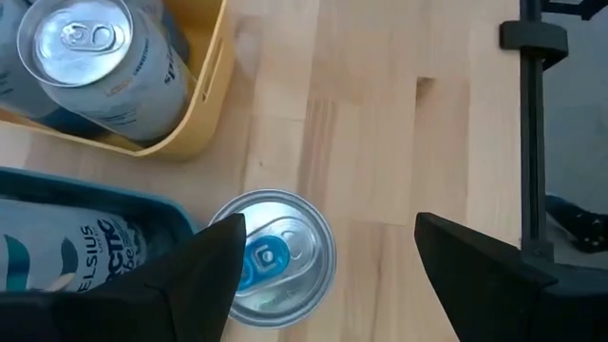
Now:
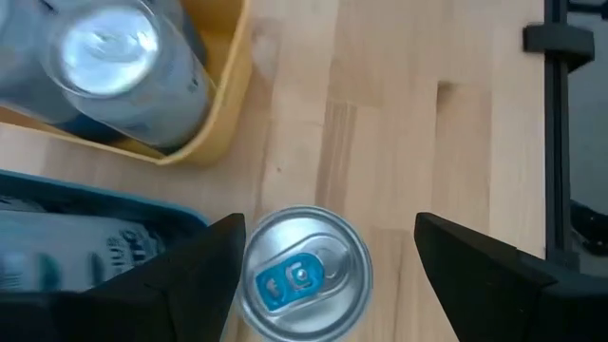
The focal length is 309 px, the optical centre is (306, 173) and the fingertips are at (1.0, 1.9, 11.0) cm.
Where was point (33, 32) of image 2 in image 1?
[12, 25]
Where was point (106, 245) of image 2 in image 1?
[81, 234]
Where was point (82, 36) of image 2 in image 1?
[57, 27]
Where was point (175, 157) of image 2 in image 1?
[151, 149]
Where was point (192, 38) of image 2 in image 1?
[172, 33]
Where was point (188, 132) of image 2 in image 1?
[167, 125]
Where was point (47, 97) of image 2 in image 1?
[27, 91]
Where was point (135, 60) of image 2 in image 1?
[107, 50]
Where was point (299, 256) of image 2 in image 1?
[265, 238]
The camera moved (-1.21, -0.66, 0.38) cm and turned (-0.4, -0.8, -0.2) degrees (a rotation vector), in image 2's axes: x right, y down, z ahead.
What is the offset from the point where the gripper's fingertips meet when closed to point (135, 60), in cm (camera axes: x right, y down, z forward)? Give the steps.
Same point in image 1: (107, 50)
Lens distortion: small
With the camera's turn undone = (107, 50) rotated by (0.4, 0.8, 0.2) degrees = (113, 48)
Shift in x = 113 - 135 = -22 px
Pixels from centre = 113 - 306 = -193 px
Depth = (focal length × move right - pixels from centre × move ahead) / shift = (309 × (-1.21) - (-193) × 0.38) / (-22) = (-373.89 - (-73.34)) / (-22) = -300.55 / (-22) = 13.7 cm
Right of the camera = (x - centre x) × depth / focal length = (135 - 306) × 13.7 / 309 = -7.6 cm
Down from the camera = (y - centre y) × depth / focal length = (60 - 173) × 13.7 / 309 = -5.0 cm
From the fingertips = (right, down, depth) - fingertips = (-7.6, -5.0, 13.7) - (1.0, 1.9, 11.0) = (-8.6, -6.9, 2.7) cm
Between the fingers? no
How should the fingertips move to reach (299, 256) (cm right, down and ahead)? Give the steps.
Same point in image 1: (265, 238)
Lens distortion: small
With the camera's turn undone = (265, 238) rotated by (0.4, 0.8, 0.2) degrees = (269, 236)
Shift in x = 269 - 299 = -30 px
Pixels from centre = 269 - 306 = -37 px
Depth = (focal length × move right - pixels from centre × move ahead) / shift = (309 × (-1.21) - (-37) × 0.38) / (-30) = (-373.89 - (-14.06)) / (-30) = -359.83 / (-30) = 12.0 cm
Right of the camera = (x - centre x) × depth / focal length = (299 - 306) × 12.0 / 309 = -0.3 cm
Down from the camera = (y - centre y) × depth / focal length = (256 - 173) × 12.0 / 309 = 3.2 cm
From the fingertips = (right, down, depth) - fingertips = (-0.3, 3.2, 12.0) - (1.0, 1.9, 11.0) = (-1.3, 1.3, 1.0) cm
Between the fingers? maybe
